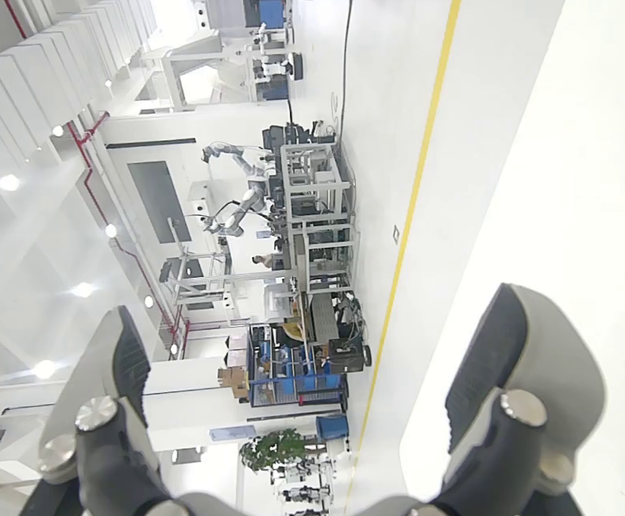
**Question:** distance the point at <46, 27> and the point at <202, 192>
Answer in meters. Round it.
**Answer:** 3.07

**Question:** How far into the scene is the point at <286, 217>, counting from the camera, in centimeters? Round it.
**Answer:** 429

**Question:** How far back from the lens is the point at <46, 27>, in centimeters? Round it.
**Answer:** 489

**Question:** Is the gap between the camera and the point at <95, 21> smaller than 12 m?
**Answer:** Yes

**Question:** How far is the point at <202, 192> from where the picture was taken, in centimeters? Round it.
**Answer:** 688

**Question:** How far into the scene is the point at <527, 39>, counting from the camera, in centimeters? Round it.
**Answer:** 133

